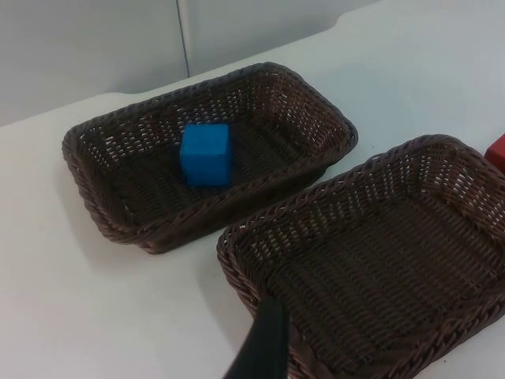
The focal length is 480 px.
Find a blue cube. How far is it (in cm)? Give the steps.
Pixel: (206, 149)
Opposite edges: (205, 125), (205, 185)
Size in pixels = 185 − 125 = 60 px
Actual size ≈ 6.8 cm
Depth = focal length × actual size / size in pixels = 480 × 6.8 / 60 = 54.4 cm
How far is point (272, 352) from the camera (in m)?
0.088
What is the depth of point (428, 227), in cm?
51.4
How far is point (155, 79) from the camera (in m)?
0.742
